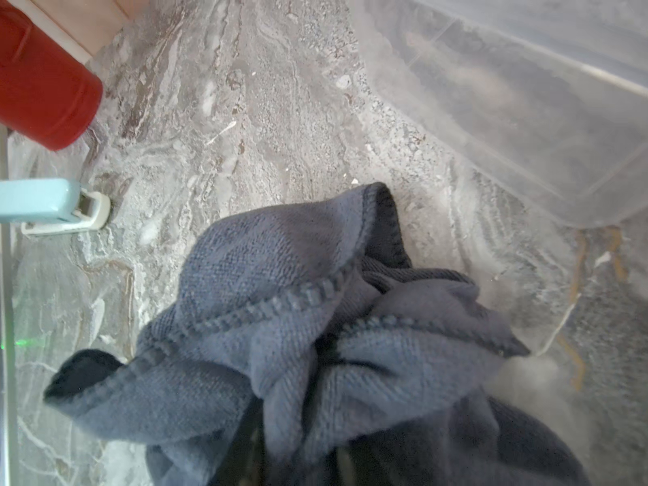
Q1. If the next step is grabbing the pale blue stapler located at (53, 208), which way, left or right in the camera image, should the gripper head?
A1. left

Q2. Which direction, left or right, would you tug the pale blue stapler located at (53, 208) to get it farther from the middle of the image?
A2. left

